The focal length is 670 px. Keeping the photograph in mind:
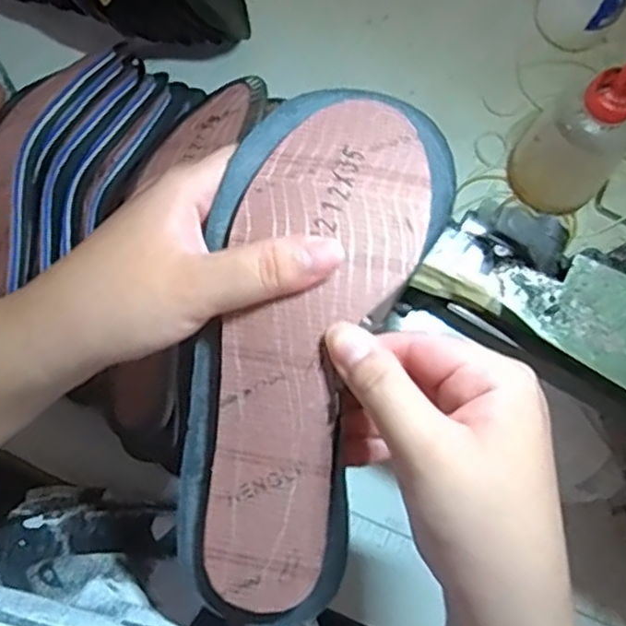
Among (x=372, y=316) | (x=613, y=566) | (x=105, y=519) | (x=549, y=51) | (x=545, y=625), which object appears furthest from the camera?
(x=549, y=51)

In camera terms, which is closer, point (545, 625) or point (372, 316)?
point (545, 625)

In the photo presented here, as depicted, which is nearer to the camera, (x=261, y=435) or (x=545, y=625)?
(x=545, y=625)

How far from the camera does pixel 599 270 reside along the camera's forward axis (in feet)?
0.98

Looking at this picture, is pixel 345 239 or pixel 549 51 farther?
pixel 549 51

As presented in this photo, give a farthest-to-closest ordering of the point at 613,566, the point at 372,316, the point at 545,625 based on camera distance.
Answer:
the point at 613,566 > the point at 372,316 > the point at 545,625

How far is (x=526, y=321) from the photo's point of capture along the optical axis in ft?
0.97

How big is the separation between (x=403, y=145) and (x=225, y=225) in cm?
8.5

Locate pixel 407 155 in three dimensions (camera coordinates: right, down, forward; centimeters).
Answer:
(4.1, -6.8, 29.2)

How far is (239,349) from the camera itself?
278 millimetres

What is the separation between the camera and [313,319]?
27.3 centimetres

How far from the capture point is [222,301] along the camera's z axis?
0.854 feet

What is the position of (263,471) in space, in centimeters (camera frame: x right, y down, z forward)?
(-2.1, 6.7, 28.4)

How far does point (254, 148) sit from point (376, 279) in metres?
0.08

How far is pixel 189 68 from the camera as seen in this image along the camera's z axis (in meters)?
0.50

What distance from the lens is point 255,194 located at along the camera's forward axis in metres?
0.28

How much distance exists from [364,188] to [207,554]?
16.9 centimetres

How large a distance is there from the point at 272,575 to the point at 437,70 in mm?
390

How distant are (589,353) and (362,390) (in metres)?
0.11

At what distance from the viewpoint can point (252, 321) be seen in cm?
27.5

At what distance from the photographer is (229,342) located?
27.9 cm

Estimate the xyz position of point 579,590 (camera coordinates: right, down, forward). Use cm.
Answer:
(17.7, 18.4, 45.1)

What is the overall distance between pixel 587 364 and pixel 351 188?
0.419 ft
